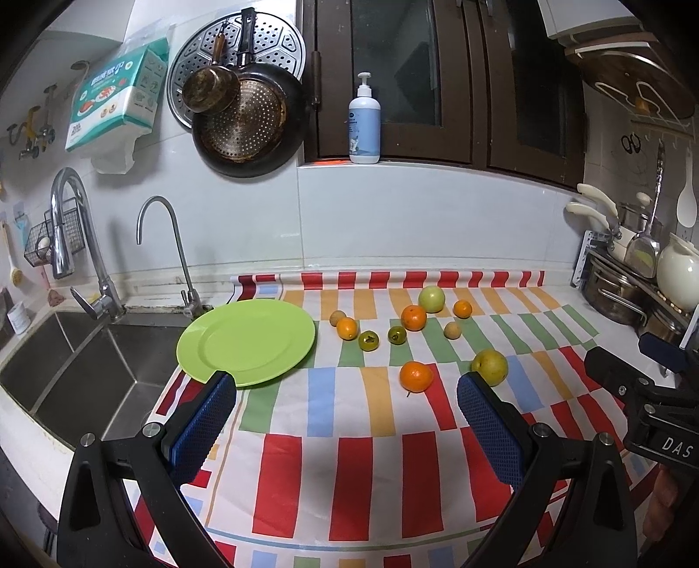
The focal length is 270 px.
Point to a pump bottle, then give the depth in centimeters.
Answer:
[364, 126], 41.9 centimeters

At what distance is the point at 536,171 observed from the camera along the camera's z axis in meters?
0.49

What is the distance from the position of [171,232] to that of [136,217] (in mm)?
118

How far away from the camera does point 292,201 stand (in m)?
0.48

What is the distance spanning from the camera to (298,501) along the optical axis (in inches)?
7.60

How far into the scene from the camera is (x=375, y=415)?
0.933ft

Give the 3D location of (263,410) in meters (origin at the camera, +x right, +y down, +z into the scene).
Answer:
(-0.098, 0.134, 0.288)

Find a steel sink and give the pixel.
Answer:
(74, 375)

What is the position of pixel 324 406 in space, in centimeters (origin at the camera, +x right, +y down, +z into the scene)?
(-2.6, 12.8, 29.7)

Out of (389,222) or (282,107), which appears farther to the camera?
(389,222)

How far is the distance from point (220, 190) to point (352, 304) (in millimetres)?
348

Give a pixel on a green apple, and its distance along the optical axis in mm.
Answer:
(432,298), 454 mm

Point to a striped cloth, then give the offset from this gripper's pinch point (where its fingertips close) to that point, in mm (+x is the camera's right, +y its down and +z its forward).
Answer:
(340,472), offset (-5, 136, 92)

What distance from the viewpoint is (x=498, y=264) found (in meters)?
0.55

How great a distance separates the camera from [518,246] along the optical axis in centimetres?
52.8

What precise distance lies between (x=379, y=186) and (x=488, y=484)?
490 mm

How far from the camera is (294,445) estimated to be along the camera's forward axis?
0.817 feet

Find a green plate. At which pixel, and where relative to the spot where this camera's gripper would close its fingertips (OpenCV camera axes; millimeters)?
(262, 345), offset (-126, 38, 256)

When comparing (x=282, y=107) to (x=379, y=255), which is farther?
(x=379, y=255)

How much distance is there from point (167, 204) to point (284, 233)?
0.24 meters

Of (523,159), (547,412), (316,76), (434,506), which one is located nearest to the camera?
(434,506)

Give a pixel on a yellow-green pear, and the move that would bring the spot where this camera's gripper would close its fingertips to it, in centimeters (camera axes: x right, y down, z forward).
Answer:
(490, 367), offset (17.8, 5.2, 16.0)

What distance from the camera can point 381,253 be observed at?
539 mm
